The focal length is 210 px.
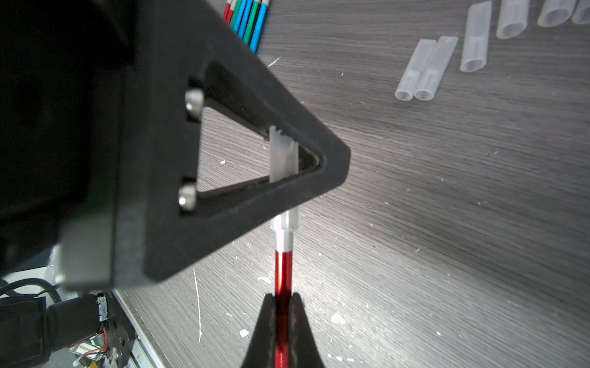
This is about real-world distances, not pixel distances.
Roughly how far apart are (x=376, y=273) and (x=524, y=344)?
0.082 m

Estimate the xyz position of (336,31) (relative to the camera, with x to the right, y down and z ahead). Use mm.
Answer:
(48, -134, 192)

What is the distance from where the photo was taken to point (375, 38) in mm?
174

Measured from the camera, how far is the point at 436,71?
150mm

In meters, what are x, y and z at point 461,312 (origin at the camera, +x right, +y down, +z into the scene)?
(0.115, 0.077, 0.134)

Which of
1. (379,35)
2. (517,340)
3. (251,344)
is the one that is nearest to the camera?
(251,344)

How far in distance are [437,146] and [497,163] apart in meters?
0.033

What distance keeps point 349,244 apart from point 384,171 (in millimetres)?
63

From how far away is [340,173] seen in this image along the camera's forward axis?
0.275 ft

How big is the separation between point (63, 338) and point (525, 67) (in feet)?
1.891

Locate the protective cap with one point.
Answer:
[282, 153]

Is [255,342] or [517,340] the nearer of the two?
[255,342]

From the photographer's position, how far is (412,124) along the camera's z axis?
6.13 inches

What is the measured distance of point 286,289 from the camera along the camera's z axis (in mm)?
83

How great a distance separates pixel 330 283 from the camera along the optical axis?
17.7cm

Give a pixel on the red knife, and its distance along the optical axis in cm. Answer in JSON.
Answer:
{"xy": [282, 270], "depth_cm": 8.2}

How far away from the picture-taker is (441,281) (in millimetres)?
140

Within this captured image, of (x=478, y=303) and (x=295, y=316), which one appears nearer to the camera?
(x=295, y=316)

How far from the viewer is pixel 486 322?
12.7cm
